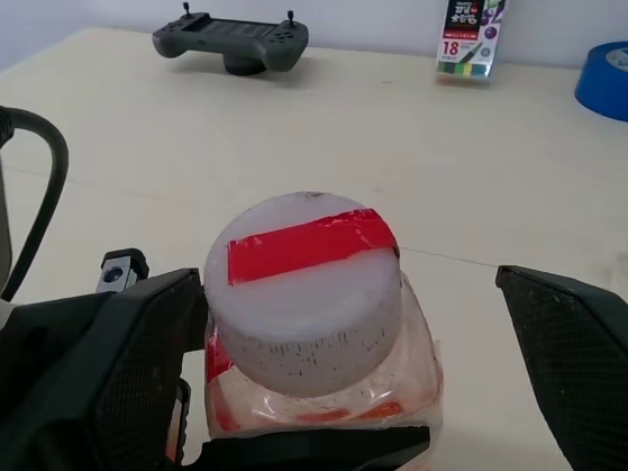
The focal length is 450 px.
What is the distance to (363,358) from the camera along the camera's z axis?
0.289 ft

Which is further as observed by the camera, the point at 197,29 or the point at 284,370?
the point at 197,29

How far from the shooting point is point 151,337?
74 millimetres

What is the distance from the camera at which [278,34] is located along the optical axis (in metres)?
0.554

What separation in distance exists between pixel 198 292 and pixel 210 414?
3.2 cm

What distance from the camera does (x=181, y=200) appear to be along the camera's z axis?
401 millimetres

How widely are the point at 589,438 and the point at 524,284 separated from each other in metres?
0.031

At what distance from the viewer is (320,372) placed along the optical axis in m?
0.087

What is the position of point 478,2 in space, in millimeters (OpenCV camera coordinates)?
(191, -271, 517)

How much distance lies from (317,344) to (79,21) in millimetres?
903

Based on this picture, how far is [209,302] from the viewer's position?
9.1 cm

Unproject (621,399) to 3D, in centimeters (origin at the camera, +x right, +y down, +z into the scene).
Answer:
(4.5, 2.4, 6.4)

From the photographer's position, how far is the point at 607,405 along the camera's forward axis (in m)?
0.067

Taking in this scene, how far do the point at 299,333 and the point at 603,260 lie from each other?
1.077ft

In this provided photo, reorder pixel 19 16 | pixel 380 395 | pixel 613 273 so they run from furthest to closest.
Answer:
pixel 19 16, pixel 613 273, pixel 380 395

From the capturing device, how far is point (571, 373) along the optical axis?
0.076m

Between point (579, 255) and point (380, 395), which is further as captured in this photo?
point (579, 255)

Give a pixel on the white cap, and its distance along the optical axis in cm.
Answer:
(305, 280), 8.7 cm
